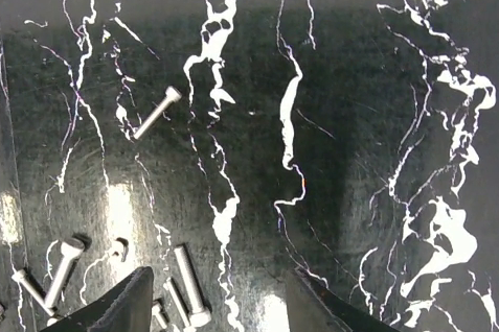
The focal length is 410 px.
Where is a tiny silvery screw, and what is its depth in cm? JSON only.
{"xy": [201, 316], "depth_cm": 24.4}
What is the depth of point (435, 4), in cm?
20.0
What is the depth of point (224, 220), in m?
0.237
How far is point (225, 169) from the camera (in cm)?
23.0
